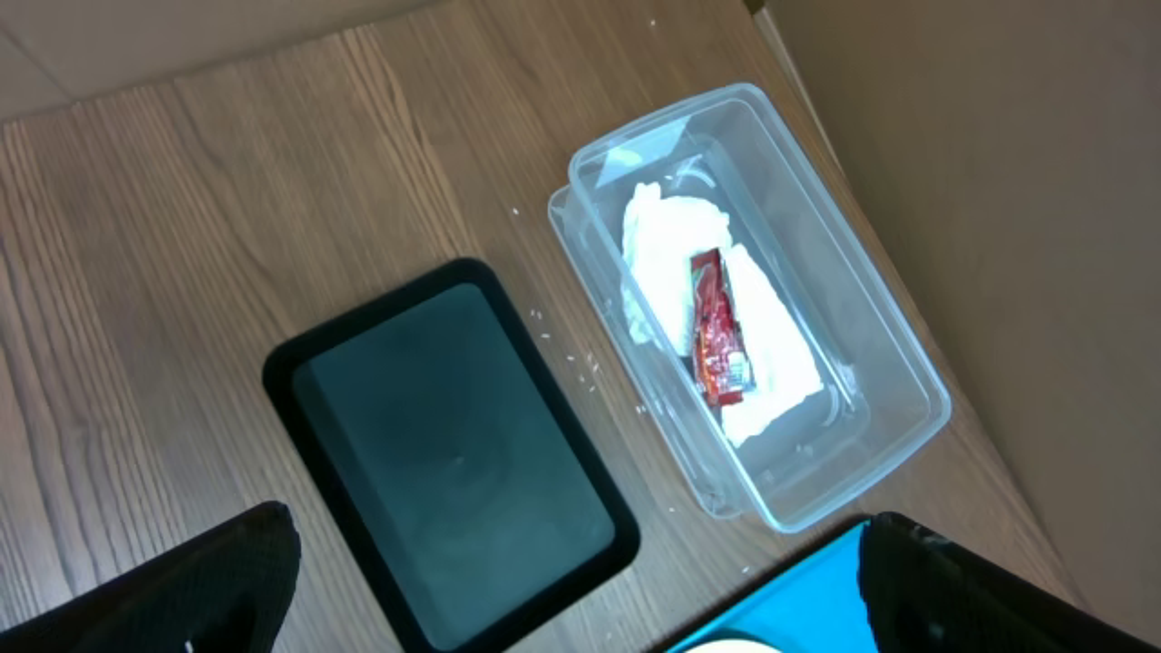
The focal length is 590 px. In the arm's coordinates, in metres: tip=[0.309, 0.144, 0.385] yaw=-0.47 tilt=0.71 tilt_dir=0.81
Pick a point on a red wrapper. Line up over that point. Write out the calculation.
Red wrapper: pixel (722, 372)
Where the gripper would land: (462, 474)
Gap right in the picture ≈ 0.210 m
Gap up in the picture ≈ 0.085 m
Picture right, in the arm's axes = (cos(yaw), sin(yaw)) = (cos(-0.47), sin(-0.47)) = (0.892, -0.453)
Picture up, in the arm's axes = (-sin(yaw), cos(yaw)) = (0.453, 0.892)
Move = gap right × picture right + gap up × picture up = 0.210 × (0.892, -0.453) + 0.085 × (0.453, 0.892) = (0.226, -0.019) m
Target = tip + move = (0.309, 0.144) + (0.226, -0.019) = (0.535, 0.125) m
Length of the move = √(0.226² + (-0.019)²) = 0.227 m
Lined up before moving (within 0.02 m)? 0.227 ≥ 0.02, so no
